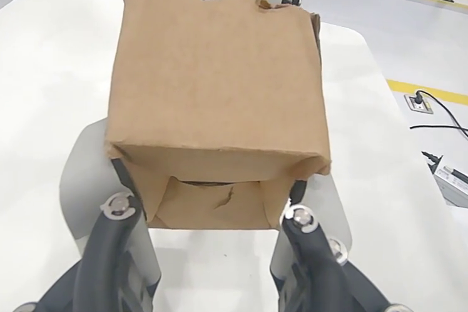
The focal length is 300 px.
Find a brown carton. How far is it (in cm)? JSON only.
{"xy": [217, 119], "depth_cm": 9.5}
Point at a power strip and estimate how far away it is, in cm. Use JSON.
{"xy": [459, 189], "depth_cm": 103.7}
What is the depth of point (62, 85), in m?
0.339
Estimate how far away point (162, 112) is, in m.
0.096
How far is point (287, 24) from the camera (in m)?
0.116
